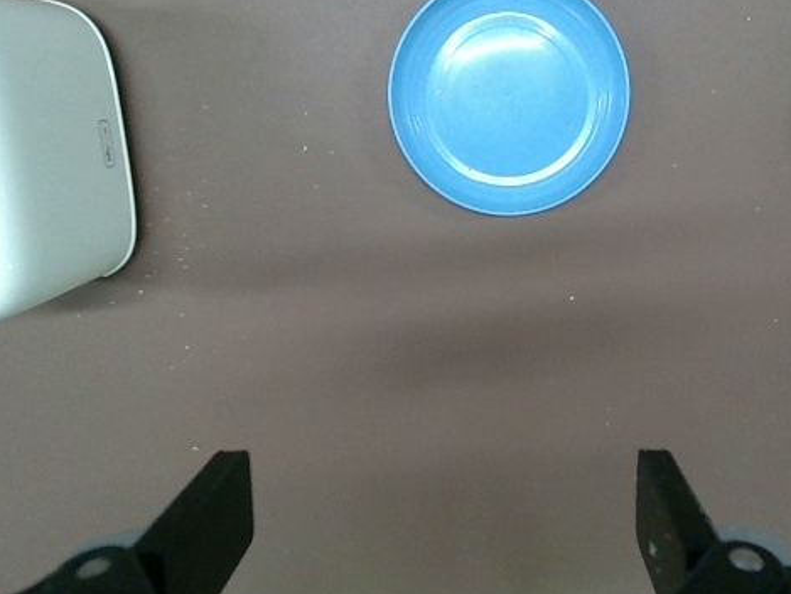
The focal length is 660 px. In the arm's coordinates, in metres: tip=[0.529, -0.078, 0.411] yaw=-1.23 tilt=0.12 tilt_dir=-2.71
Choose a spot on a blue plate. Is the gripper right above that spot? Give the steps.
Blue plate: at (510, 70)
Where the gripper would land: (470, 189)
Error right in the image ≈ 0.036 m
Error up in the image ≈ 0.100 m
Image right, in the arm's axes = (cos(yaw), sin(yaw)) = (cos(-1.23), sin(-1.23)) = (0.334, -0.942)
Image up, in the arm's axes = (-sin(yaw), cos(yaw)) = (0.942, 0.334)
Move = error right × image right + error up × image up = 0.036 × (0.334, -0.942) + 0.100 × (0.942, 0.334) = (0.106, -0.001) m
New position = tip + move = (0.529, -0.078) + (0.106, -0.001) = (0.635, -0.079) m
Length of the move = √(0.106² + (-0.001)²) = 0.106 m
Lined up (within 0.02 m)? 0.106 ≥ 0.02, so no
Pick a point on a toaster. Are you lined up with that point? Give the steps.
Toaster: at (46, 213)
Where the gripper would land: (470, 189)
Error right in the image ≈ -0.288 m
Error up in the image ≈ 0.011 m (measured in the arm's xy plane; from this camera angle, the point appears below the landing spot)
Image right, in the arm's axes = (cos(yaw), sin(yaw)) = (cos(-1.23), sin(-1.23)) = (0.334, -0.942)
Image up, in the arm's axes = (-sin(yaw), cos(yaw)) = (0.942, 0.334)
Move = error right × image right + error up × image up = -0.288 × (0.334, -0.942) + 0.011 × (0.942, 0.334) = (-0.086, 0.275) m
New position = tip + move = (0.529, -0.078) + (-0.086, 0.275) = (0.443, 0.197) m
Length of the move = √((-0.086)² + 0.275²) = 0.288 m
Lined up (within 0.02 m)? 0.288 ≥ 0.02, so no
